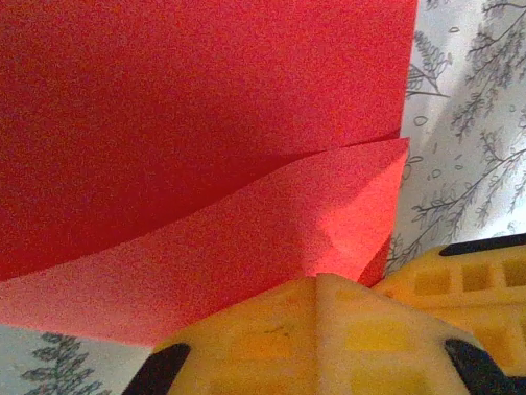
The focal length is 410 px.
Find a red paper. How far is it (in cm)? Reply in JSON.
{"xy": [318, 214], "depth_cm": 9.6}
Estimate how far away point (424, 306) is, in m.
0.108
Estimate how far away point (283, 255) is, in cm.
9.3
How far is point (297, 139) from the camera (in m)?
0.087
